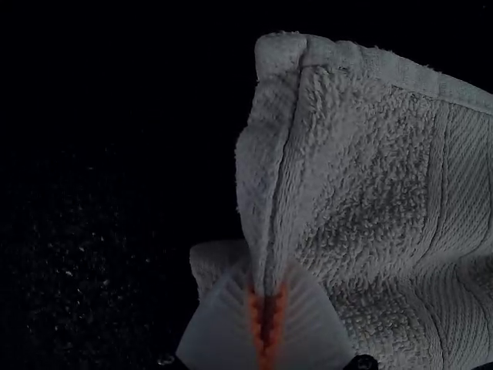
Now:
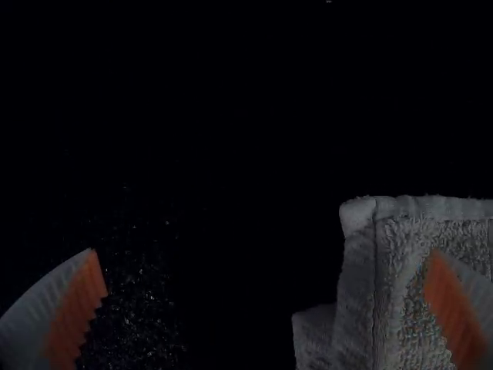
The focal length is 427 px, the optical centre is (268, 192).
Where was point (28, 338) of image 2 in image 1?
on the gripper
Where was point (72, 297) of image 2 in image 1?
on the gripper
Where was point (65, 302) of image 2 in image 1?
on the gripper
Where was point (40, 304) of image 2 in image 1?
on the gripper
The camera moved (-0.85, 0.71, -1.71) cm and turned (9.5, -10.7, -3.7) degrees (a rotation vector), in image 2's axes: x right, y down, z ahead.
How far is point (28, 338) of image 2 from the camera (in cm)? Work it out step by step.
In image 1: it moves with the camera, so can't triangulate
Depth by eye ≈ 7.9 cm
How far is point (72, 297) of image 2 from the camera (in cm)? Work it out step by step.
In image 1: it moves with the camera, so can't triangulate
Depth by eye ≈ 9.9 cm
